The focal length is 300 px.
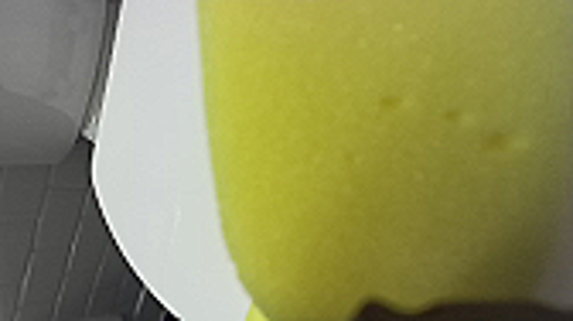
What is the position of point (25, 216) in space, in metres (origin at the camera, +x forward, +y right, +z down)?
(0.617, -0.528, 0.112)

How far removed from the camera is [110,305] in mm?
876

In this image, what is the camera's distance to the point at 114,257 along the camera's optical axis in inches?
32.27

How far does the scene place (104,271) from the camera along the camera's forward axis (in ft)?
2.673

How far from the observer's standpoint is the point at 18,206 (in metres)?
0.601

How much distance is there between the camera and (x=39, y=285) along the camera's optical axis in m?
0.696

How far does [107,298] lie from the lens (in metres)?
0.859

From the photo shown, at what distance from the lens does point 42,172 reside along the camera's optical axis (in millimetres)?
608

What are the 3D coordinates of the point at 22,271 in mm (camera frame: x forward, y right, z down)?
(656, -569, 241)

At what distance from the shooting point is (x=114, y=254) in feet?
2.673

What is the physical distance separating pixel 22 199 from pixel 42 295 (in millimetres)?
273
